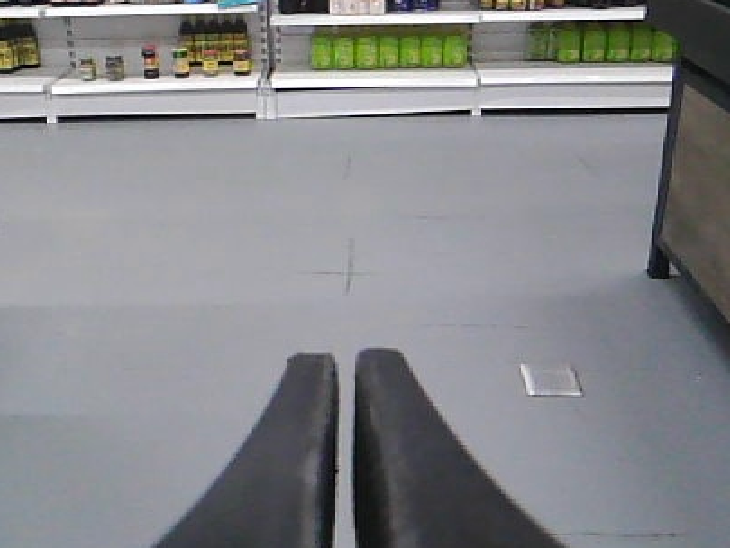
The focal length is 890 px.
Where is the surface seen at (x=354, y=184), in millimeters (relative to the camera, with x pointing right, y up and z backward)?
(-37, 301, -2999)

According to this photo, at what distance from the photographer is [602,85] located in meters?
3.689

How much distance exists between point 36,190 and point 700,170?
2.114 metres

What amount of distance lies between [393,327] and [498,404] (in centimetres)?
37.8

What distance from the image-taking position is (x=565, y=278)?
7.692 feet

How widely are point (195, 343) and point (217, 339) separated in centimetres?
4.9

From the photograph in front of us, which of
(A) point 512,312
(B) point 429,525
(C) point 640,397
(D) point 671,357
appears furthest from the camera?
(A) point 512,312

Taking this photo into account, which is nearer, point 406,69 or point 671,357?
point 671,357

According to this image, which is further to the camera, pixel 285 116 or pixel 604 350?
pixel 285 116

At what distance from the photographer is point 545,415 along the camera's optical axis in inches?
70.56

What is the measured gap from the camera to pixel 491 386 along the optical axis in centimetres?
188.6

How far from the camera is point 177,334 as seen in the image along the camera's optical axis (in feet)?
6.851

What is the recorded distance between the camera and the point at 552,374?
192.6cm

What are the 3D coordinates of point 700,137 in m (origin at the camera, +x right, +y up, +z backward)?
(0.732, 0.299, -1.965)

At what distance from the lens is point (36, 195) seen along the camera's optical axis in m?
2.946

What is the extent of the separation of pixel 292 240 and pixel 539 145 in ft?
4.084

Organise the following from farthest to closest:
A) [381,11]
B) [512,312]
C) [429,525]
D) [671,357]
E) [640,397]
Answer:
1. [381,11]
2. [512,312]
3. [671,357]
4. [640,397]
5. [429,525]

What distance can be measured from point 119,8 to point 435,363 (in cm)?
241.2

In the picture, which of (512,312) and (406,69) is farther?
(406,69)

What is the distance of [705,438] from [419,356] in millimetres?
592

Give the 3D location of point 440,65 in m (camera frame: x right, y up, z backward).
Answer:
(0.331, 0.910, -3.851)

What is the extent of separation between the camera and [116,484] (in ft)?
5.285

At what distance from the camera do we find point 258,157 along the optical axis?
3.294 meters
